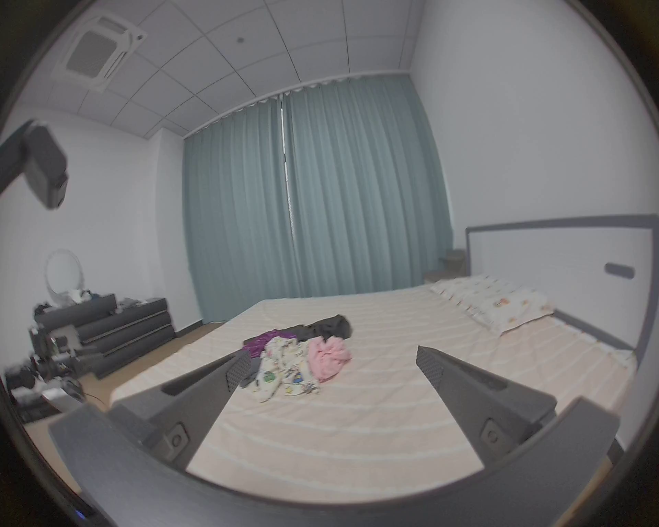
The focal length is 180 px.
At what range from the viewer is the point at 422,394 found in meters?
0.39

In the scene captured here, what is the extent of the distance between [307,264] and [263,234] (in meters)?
0.60

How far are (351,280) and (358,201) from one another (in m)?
0.80

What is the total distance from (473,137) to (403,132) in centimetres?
82.3

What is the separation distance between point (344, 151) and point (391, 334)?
5.649 feet

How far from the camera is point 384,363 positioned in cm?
55.8

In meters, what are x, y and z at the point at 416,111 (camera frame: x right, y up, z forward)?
(0.952, 1.670, 1.449)

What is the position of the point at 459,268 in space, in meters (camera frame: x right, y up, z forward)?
(1.201, -0.047, 1.412)

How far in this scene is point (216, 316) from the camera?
2.13m

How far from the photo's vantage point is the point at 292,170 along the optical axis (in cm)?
174.0

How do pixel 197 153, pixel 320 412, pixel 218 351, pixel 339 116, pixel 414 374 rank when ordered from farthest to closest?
1. pixel 197 153
2. pixel 339 116
3. pixel 218 351
4. pixel 414 374
5. pixel 320 412

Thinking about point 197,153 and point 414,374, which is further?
point 197,153

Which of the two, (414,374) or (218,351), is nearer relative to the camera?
(414,374)

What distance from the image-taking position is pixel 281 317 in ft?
3.83

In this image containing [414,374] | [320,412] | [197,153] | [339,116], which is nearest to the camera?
[320,412]

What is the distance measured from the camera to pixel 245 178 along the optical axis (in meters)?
1.83

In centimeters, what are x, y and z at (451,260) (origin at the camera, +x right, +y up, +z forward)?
(114.7, 3.2, 146.2)

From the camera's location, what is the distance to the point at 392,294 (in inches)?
52.12

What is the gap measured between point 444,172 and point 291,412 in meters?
2.13

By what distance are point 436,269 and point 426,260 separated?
0.527 feet

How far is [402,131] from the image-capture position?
151.3 centimetres

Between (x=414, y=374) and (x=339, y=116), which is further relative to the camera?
(x=339, y=116)

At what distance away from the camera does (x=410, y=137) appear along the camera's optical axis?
151.0 centimetres
